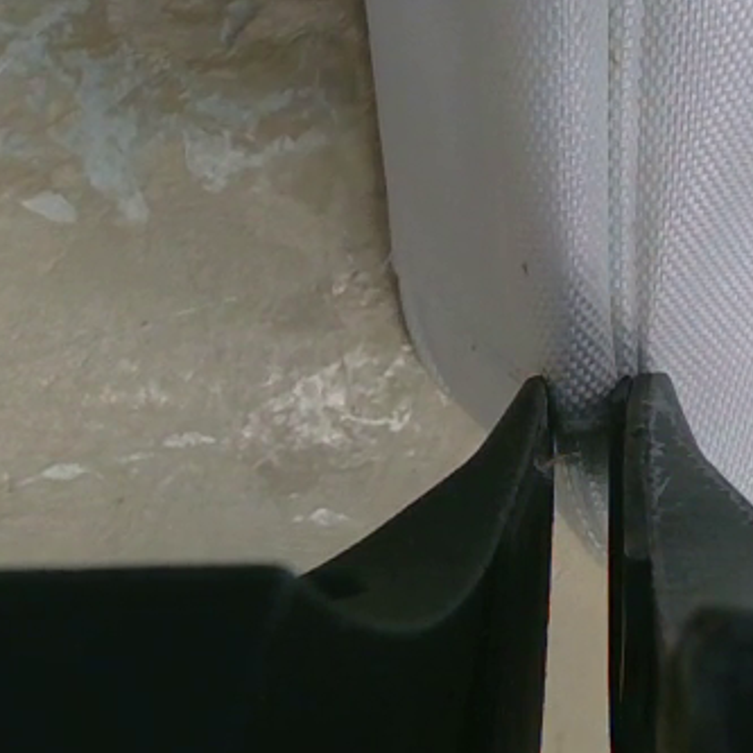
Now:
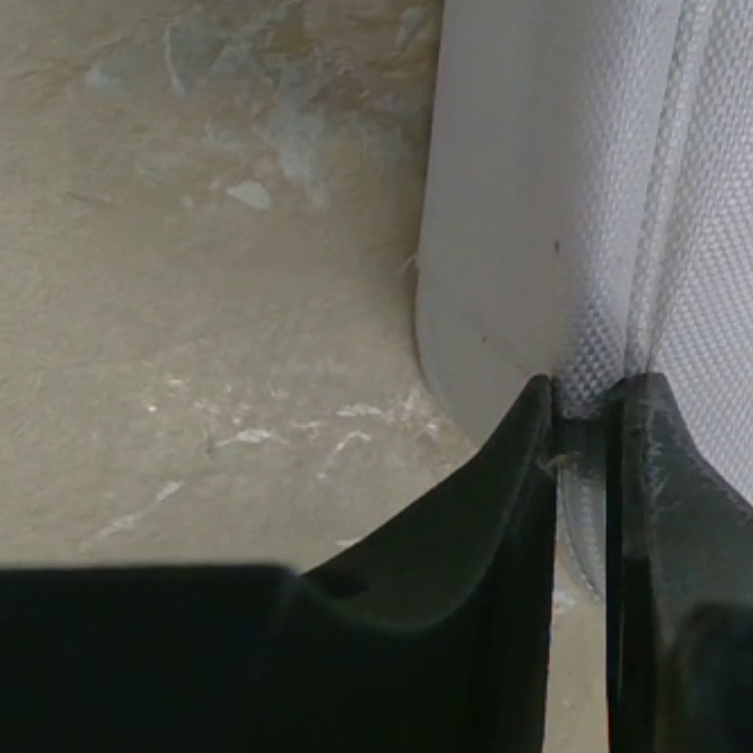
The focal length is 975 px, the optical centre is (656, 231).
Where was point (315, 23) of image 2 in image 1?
[122, 16]
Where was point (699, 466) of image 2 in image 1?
on the gripper
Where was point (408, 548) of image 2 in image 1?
on the gripper
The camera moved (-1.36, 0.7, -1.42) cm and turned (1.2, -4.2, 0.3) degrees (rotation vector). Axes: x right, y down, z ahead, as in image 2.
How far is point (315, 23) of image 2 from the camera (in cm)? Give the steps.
Same point in image 1: (122, 16)
Lens distortion: small
Corrected for the turn = (122, 16) rotated by (-1.2, 4.2, -0.3) degrees = (212, 47)
Parallax in x = 212 - 315 = -103 px
Pixels from centre = 212 - 656 = -444 px
Depth = (focal length × move right - pixels from centre × move ahead) / parallax = (975 × (-1.36) - (-444) × (-1.42)) / (-103) = (-1326 - 630.48) / (-103) = -1956.48 / (-103) = 19.0 cm
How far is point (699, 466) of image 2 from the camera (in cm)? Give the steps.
Same point in image 1: it moves with the camera, so can't triangulate
Depth ≈ 10.5 cm
